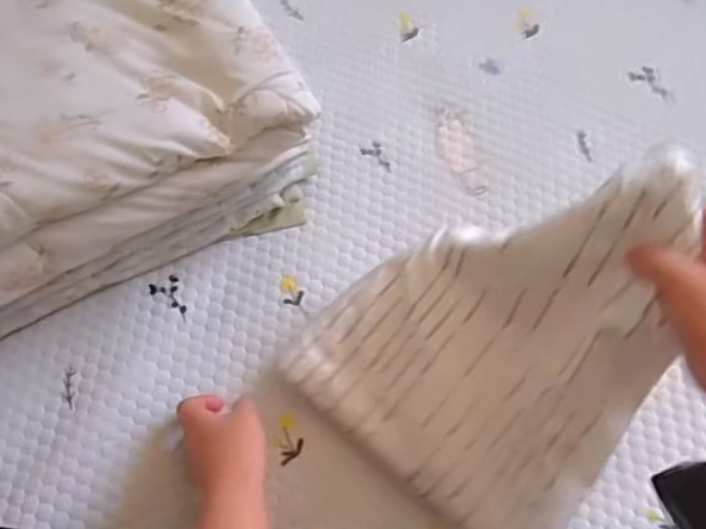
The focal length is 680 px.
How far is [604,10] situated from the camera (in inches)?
33.39

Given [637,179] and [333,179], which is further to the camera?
[333,179]

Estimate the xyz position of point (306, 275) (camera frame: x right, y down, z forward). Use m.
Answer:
(-0.046, 0.013, 0.637)

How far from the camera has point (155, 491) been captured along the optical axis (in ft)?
1.707

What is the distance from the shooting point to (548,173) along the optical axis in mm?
724

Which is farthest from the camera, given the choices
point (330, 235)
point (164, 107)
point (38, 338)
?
point (330, 235)

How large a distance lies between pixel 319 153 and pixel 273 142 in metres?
0.172

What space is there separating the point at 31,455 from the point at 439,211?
436 mm

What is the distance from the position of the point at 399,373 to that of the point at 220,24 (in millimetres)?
295

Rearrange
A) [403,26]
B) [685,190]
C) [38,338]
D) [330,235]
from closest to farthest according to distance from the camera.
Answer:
[685,190], [38,338], [330,235], [403,26]

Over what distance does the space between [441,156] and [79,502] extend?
1.547ft

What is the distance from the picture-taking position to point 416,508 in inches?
21.34

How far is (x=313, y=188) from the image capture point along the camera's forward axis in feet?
2.246

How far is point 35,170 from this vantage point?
0.463 metres

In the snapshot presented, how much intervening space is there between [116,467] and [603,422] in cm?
36.4

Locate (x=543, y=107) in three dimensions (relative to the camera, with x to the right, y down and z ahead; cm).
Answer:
(18.5, -15.1, 76.5)

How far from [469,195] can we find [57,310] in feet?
1.322

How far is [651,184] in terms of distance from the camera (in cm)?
45.4

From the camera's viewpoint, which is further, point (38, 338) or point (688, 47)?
point (688, 47)

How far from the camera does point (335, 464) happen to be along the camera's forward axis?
554 millimetres

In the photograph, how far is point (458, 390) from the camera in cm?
54.0

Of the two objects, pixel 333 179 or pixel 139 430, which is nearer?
pixel 139 430

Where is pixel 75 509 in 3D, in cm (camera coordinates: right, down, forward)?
(-22.0, 19.3, 49.4)
